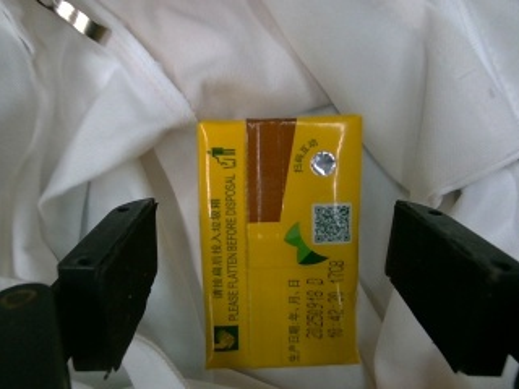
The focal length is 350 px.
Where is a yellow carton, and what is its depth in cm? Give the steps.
Pixel: (279, 164)
Opposite edges: (279, 120), (285, 365)
Size in the image = sqrt((285 - 279)^2 + (365 - 120)^2) = 245 px
Physical size ≈ 6.2 cm
Distance from the camera = focal length * physical size / size in the image = 350 * 6.2 / 245 = 8.9 cm
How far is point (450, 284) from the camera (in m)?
0.074
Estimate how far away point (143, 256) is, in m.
0.090
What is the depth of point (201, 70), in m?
0.160
